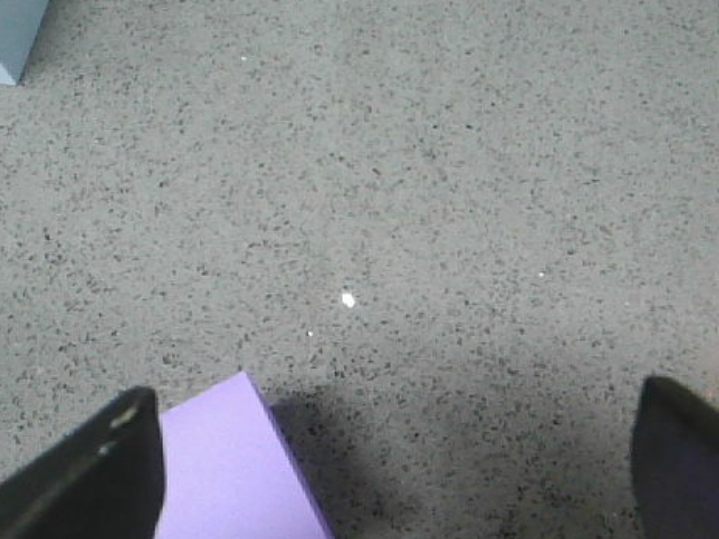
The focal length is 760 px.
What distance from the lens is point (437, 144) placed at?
35.0 cm

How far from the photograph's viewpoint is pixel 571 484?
0.295 meters

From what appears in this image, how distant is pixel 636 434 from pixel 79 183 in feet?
0.959

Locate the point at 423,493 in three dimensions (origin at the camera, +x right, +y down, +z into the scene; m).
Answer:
(0.025, 0.085, 0.295)

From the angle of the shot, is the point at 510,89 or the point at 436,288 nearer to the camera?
the point at 436,288

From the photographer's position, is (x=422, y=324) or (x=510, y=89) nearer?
(x=422, y=324)

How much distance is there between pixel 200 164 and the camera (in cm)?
34.9

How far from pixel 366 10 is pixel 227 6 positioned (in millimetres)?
70

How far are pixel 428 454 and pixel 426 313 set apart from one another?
0.057 m

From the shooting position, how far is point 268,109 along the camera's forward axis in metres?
0.359

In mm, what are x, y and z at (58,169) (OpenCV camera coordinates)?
(-135, -45, 349)

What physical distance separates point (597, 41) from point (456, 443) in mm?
210

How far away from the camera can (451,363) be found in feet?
1.027

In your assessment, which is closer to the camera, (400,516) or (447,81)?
(400,516)

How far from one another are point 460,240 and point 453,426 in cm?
8.0

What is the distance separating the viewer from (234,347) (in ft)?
1.042

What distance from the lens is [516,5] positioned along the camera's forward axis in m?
0.378

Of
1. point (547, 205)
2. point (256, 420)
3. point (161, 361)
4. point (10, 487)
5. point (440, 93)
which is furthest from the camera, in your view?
point (440, 93)

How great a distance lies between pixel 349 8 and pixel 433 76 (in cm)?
5.8

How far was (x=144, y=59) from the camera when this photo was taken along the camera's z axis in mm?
370

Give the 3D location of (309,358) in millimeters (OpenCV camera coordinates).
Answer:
(-20, 36, 315)

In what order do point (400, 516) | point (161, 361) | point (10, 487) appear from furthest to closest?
1. point (161, 361)
2. point (400, 516)
3. point (10, 487)

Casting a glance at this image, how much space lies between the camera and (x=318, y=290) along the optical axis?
1.068ft
